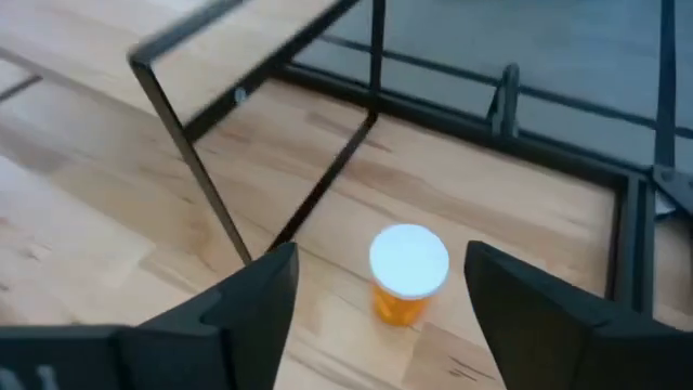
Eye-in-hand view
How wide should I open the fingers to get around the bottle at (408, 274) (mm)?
The bottle at (408, 274): about 41 mm.
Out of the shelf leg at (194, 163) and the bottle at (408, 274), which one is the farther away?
The bottle is the farther one.
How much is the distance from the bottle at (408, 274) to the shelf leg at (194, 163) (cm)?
Looks like 12.4 cm.
